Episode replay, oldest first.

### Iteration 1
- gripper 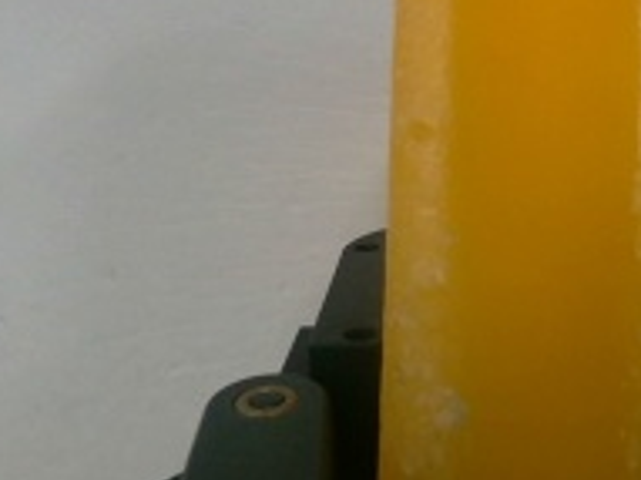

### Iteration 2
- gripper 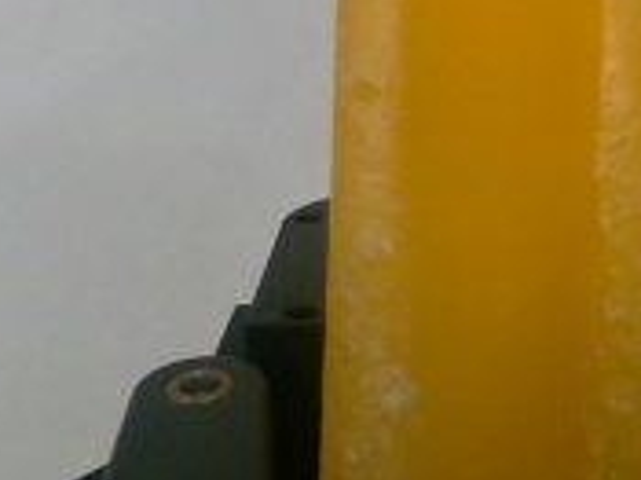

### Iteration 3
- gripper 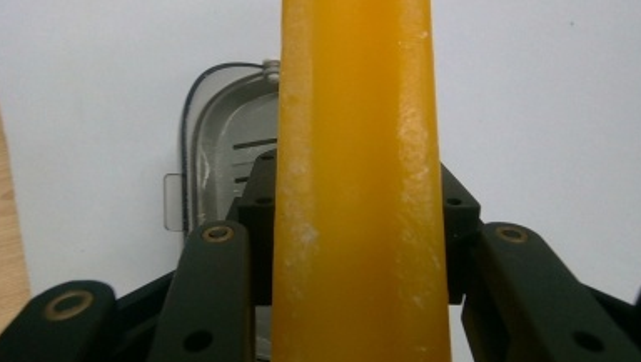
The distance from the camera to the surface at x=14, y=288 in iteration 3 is 0.182m.

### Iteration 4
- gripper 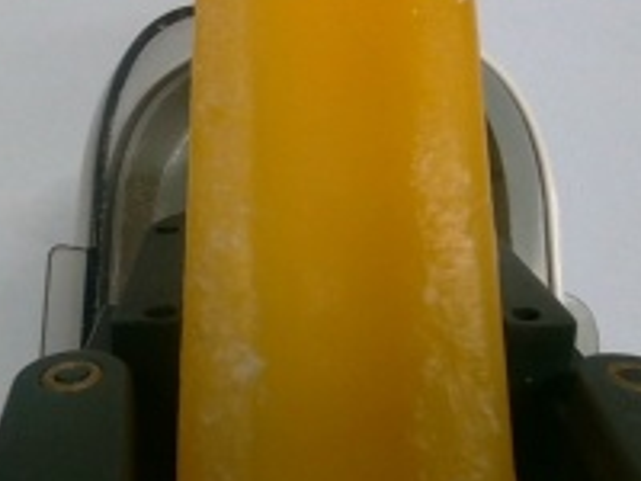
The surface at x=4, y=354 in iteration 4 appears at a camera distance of 0.156m.
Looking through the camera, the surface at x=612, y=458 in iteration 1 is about 0.059m away.
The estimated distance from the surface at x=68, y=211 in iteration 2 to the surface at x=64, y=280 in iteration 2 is 0.017m.
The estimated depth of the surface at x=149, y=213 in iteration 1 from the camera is 0.138m.
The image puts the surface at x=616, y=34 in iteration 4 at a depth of 0.214m.
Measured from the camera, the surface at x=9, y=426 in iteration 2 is 0.185m away.
